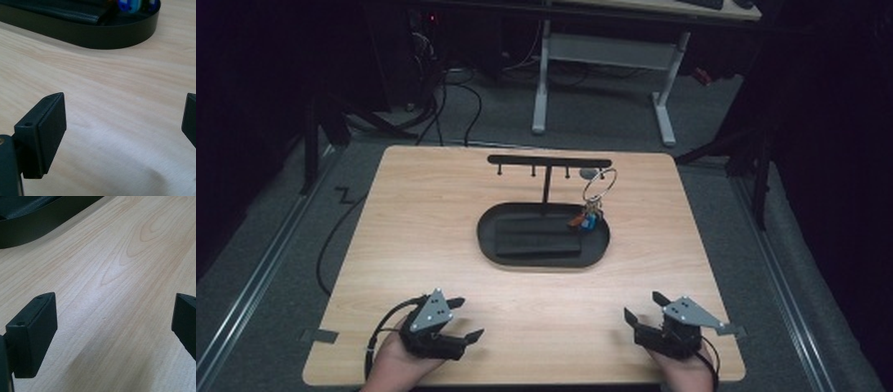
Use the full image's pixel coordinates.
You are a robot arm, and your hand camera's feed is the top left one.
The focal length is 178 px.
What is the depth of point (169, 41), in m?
0.233
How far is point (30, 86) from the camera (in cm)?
17.6
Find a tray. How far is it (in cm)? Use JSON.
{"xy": [100, 38], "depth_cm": 20.8}
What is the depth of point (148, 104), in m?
0.161
